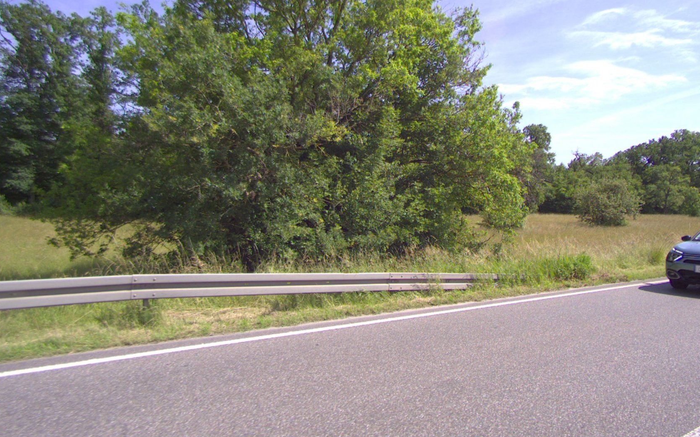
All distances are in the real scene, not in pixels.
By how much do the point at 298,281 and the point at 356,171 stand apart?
27.1 feet

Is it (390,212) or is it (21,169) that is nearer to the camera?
(390,212)

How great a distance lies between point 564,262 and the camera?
9.64 metres

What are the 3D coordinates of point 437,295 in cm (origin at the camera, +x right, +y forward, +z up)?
(159, 748, -134)

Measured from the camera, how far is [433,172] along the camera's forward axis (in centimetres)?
1480

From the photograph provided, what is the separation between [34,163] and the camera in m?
43.1

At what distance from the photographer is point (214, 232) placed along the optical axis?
9.64 meters

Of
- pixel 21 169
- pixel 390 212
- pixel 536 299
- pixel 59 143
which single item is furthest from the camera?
pixel 59 143

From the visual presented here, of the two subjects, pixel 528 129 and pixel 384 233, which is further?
pixel 528 129

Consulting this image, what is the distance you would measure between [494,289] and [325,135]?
4.49 meters

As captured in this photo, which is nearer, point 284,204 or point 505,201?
point 284,204

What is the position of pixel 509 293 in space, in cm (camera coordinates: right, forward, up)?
(312, 802, -141)

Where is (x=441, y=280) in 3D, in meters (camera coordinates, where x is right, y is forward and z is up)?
(1.76, 7.93, -1.14)

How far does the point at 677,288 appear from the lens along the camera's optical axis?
8.88 metres

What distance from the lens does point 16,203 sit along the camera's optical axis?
41.7 meters

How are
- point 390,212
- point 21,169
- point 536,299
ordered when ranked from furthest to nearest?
point 21,169, point 390,212, point 536,299

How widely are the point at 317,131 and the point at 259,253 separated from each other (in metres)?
4.25

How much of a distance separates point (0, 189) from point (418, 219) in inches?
1963

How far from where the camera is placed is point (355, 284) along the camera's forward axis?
22.4 feet

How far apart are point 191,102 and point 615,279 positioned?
34.1ft

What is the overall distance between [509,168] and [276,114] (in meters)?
8.96

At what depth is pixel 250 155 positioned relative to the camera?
9558 mm

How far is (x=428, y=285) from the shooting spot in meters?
7.69
